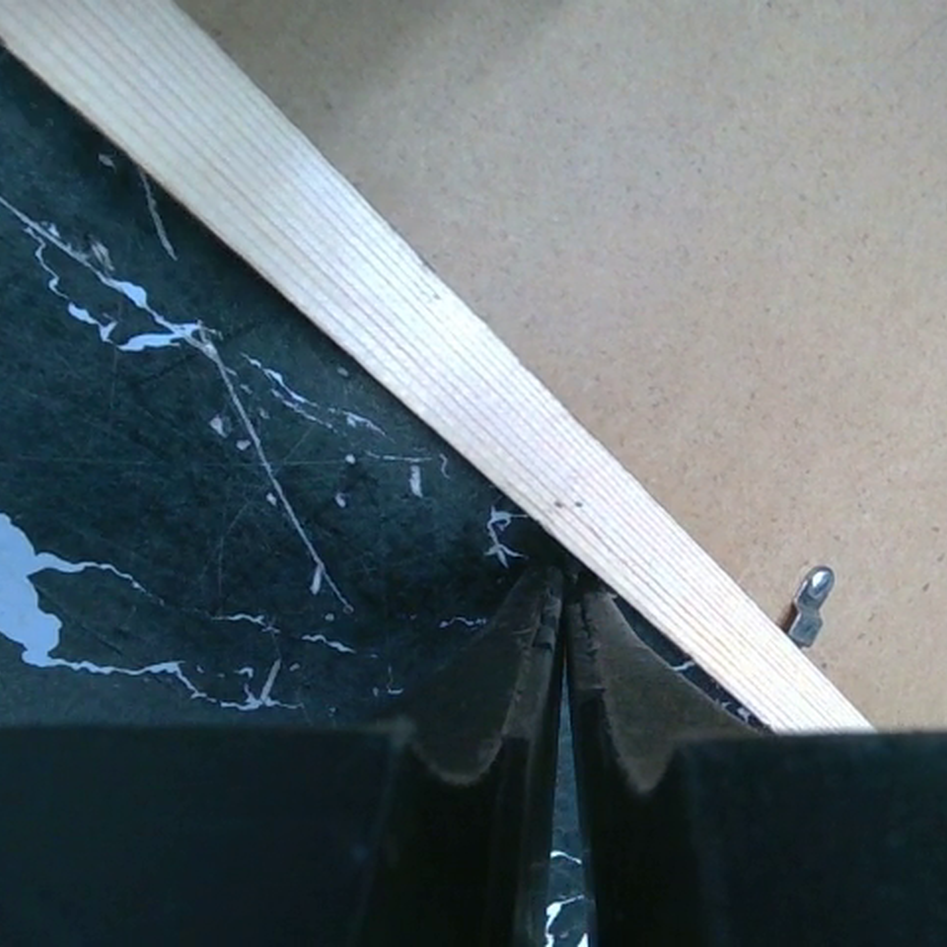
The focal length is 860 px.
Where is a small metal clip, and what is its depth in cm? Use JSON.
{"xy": [819, 581], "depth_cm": 17.1}
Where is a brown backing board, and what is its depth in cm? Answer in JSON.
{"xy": [942, 267], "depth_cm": 15.8}
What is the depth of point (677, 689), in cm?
9.1
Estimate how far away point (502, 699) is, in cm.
8.8
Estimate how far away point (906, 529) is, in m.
0.178
